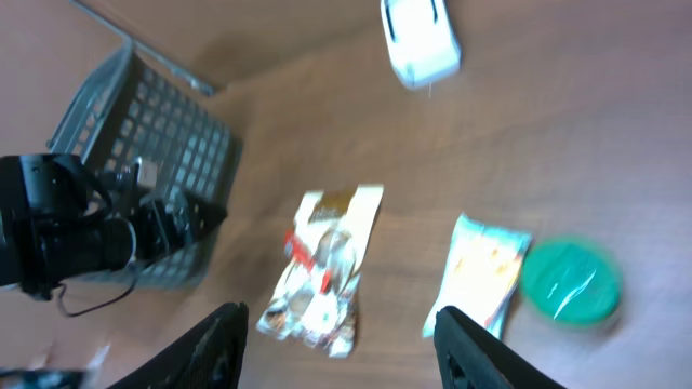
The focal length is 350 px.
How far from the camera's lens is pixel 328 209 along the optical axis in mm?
545

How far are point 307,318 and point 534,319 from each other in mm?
268

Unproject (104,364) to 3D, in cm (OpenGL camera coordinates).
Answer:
(-55.6, -40.0, -80.9)

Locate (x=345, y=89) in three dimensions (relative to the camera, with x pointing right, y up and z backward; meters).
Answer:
(0.005, 0.191, -0.644)

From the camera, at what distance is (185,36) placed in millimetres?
827

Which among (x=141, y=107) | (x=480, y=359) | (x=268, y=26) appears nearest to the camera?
(x=480, y=359)

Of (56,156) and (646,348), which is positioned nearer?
(646,348)

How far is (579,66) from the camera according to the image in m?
0.399

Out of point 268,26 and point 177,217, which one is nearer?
point 177,217

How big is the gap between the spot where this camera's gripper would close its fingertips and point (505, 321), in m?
0.317

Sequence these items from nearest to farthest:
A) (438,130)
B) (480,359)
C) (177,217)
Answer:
1. (480,359)
2. (177,217)
3. (438,130)

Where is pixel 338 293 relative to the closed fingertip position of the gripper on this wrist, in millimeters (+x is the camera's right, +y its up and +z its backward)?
(-5, -96, -363)

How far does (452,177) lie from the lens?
44.5 centimetres

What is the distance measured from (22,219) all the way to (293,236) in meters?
0.333

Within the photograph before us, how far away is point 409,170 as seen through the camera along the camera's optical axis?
49.1 cm

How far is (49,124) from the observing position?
787 millimetres

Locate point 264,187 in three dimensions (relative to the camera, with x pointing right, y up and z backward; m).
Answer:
(-0.153, 0.011, -0.683)

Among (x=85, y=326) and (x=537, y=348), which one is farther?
(x=85, y=326)

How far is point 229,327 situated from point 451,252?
13.11 inches

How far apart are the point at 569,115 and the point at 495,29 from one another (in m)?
0.181

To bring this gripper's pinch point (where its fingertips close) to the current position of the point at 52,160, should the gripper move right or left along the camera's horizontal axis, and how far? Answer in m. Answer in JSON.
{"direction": "left", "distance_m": 0.277}

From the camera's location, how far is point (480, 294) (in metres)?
0.327

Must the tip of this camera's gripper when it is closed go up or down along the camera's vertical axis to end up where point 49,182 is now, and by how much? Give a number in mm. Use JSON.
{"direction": "up", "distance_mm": 45}

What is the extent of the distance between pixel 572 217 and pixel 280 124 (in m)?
0.551

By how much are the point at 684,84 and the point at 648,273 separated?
0.188m

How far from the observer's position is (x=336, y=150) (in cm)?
59.5

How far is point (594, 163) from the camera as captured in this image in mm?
353
